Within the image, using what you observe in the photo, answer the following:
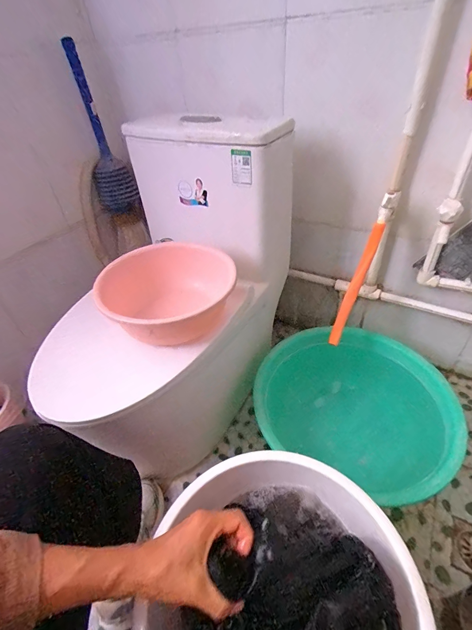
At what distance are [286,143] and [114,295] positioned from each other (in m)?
0.50

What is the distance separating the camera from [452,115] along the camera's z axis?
2.116 feet

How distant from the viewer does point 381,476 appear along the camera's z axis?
0.67 m

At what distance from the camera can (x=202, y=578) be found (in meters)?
0.33

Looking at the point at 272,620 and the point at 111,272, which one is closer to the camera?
the point at 272,620

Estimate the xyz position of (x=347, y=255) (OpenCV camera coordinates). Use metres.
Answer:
(0.337, -0.178, 0.945)

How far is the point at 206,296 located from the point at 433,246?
574 millimetres

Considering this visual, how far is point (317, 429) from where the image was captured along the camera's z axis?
0.79 metres

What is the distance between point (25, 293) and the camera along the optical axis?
1.15m

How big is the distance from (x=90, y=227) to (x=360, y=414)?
1.04 meters

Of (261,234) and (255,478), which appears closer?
(255,478)

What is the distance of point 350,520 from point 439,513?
42.3cm

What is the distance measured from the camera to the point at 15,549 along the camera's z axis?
32.3 centimetres

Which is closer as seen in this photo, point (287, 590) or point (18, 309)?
point (287, 590)

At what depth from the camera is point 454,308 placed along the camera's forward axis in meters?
0.87

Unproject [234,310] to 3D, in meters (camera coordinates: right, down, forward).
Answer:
(-0.003, -0.010, 0.694)

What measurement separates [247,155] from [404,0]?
39.4cm

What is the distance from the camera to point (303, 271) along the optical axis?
1.01 meters

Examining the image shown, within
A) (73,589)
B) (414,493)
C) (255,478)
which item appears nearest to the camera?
(73,589)

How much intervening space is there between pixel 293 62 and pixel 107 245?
823mm

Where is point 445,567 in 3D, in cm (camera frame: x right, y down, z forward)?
(44.6, 53.7, 66.8)

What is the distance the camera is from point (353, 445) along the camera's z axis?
2.454 feet

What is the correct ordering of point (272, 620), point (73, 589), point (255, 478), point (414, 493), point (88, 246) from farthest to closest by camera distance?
point (88, 246), point (414, 493), point (255, 478), point (272, 620), point (73, 589)
